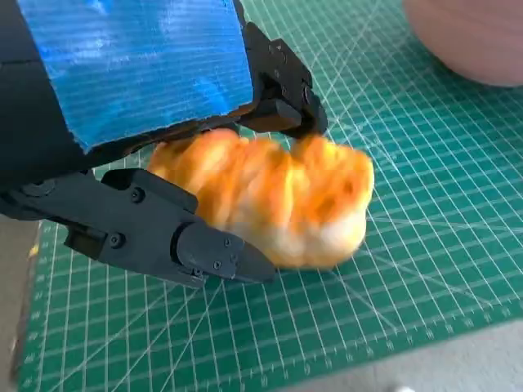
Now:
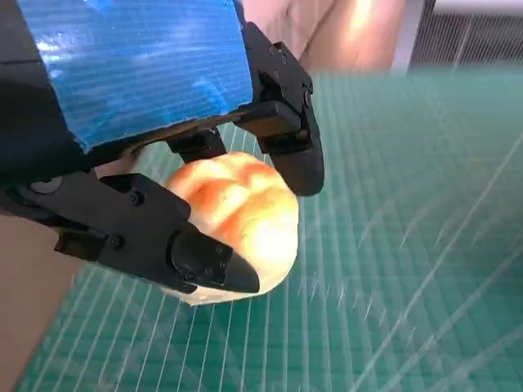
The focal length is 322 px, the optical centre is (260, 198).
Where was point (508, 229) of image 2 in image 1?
[386, 43]
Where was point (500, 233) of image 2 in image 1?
[381, 46]
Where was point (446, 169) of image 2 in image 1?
[341, 12]
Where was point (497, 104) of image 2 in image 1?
out of view
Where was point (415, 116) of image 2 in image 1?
out of view
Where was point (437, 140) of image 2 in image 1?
out of view
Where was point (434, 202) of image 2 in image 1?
[334, 35]
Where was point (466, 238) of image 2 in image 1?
[359, 53]
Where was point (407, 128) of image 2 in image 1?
out of view
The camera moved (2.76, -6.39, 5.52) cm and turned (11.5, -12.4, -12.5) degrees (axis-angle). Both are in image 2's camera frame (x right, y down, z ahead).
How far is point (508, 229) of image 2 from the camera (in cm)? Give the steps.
Same point in image 1: (386, 43)
Lens distortion: small
Corrected for the turn = (386, 43) rotated by (-11.5, 12.4, 12.5) degrees = (489, 142)
Disparity in y = 142 - 229 = -87 px
Pixels from centre = 142 - 198 = -56 px
Depth = (focal length * move down - pixels from centre * move ahead) / disparity = (322 * (-6.39) - (-56) * 5.52) / (-87) = (-2057.58 - (-309.12)) / (-87) = -1748.46 / (-87) = 20.1 cm
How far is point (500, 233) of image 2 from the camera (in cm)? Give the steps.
Same point in image 1: (381, 46)
Lens distortion: small
Corrected for the turn = (381, 46) rotated by (-11.5, 12.4, 12.5) degrees = (483, 144)
Disparity in y = 144 - 233 = -89 px
Pixels from centre = 144 - 198 = -54 px
Depth = (focal length * move down - pixels from centre * move ahead) / disparity = (322 * (-6.39) - (-54) * 5.52) / (-89) = (-2057.58 - (-298.08)) / (-89) = -1759.5 / (-89) = 19.8 cm
